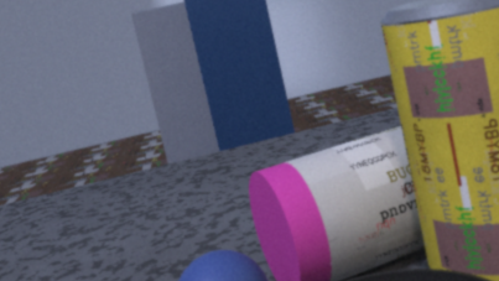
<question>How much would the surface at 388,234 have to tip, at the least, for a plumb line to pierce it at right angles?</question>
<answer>around 75 degrees</answer>
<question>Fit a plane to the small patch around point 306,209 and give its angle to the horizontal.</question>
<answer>around 60 degrees</answer>
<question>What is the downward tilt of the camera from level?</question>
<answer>around 12 degrees</answer>
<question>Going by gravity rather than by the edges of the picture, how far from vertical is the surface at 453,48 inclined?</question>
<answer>around 0 degrees</answer>
